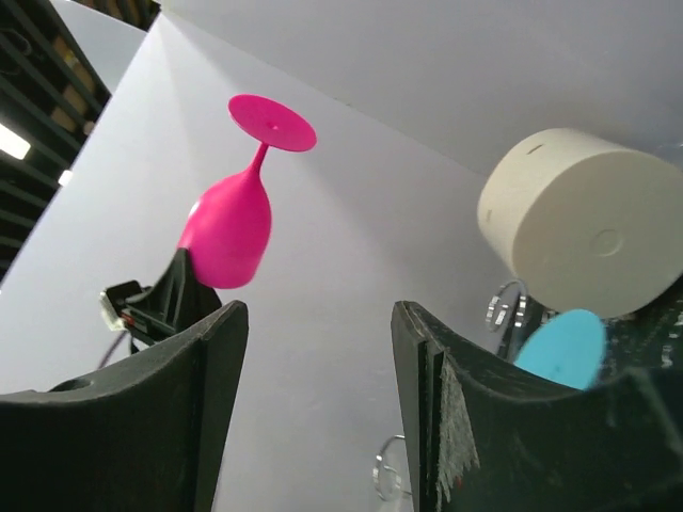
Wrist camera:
Is the camera closer to the spot at pixel column 321, row 451 than to the spot at pixel column 534, row 361? Return a boolean.
false
hey which is further back, the spot at pixel column 653, row 432 or the spot at pixel column 314, row 416
the spot at pixel column 314, row 416
Camera-to-spot at pixel column 473, row 310 range?
92.3 cm
Is the spot at pixel column 417, row 322 nearer the camera than the spot at pixel column 390, row 191 is? Return a boolean.
true
How far is the spot at pixel column 321, row 451 located from the spot at pixel column 390, row 191?
55.9 cm
Tell me the distance between the spot at pixel column 653, row 432 and the spot at pixel column 314, row 416.
87.1 cm
